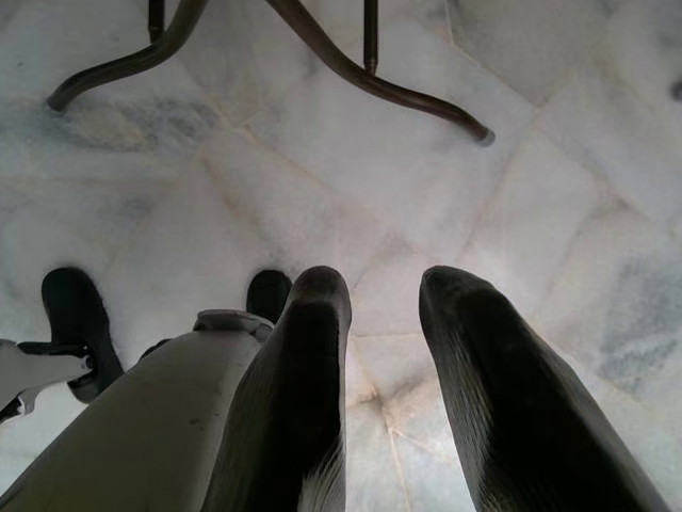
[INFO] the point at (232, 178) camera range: 64.6 centimetres
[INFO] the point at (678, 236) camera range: 70.3 centimetres
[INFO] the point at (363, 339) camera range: 66.1 centimetres
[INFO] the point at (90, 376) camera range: 60.2 centimetres
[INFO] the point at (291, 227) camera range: 65.2 centimetres
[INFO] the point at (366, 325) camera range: 66.1 centimetres
